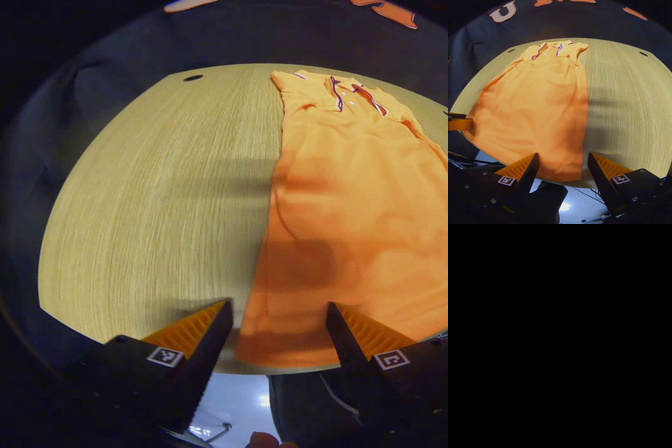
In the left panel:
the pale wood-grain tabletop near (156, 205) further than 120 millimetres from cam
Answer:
yes
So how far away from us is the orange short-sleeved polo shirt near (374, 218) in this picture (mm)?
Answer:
Roughly 148 millimetres.
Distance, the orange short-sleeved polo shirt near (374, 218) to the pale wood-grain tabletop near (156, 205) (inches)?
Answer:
Approximately 8.8 inches.
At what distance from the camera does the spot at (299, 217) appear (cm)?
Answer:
16.6 centimetres.
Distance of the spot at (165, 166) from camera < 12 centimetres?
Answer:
no
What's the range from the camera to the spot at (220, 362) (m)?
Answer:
The depth is 0.135 metres.
